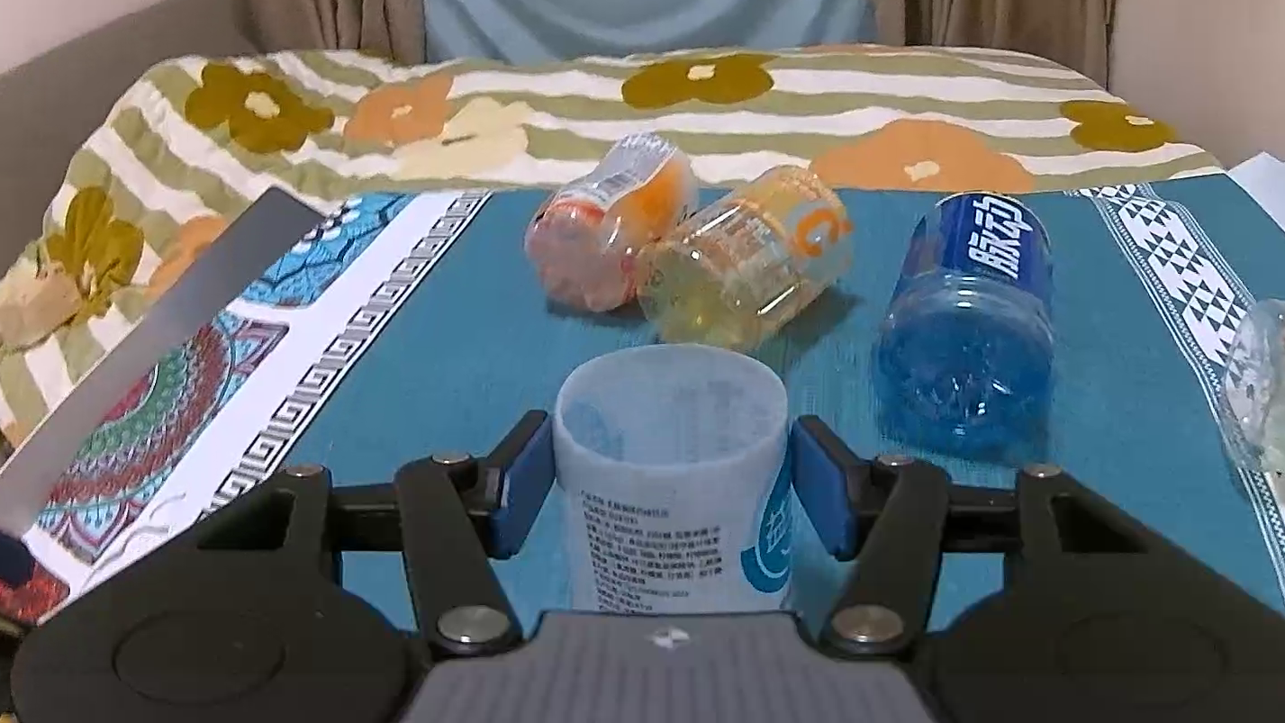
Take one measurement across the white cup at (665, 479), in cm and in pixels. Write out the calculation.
Real size ~ 4.4 cm
Endpoints: (559, 483), (788, 475)
Size in pixels = sqrt((788 - 559)**2 + (483 - 475)**2) = 229 px
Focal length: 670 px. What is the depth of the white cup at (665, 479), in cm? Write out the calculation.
Distance from the camera = focal length * real size / size in pixels = 670 * 4.4 / 229 = 12.9 cm
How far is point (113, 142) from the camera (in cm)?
87.2
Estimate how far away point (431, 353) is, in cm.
30.6
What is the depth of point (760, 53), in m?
1.193
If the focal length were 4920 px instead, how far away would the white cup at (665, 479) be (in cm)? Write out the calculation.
Distance from the camera = focal length * real size / size in pixels = 4920 * 4.4 / 229 = 94.5 cm
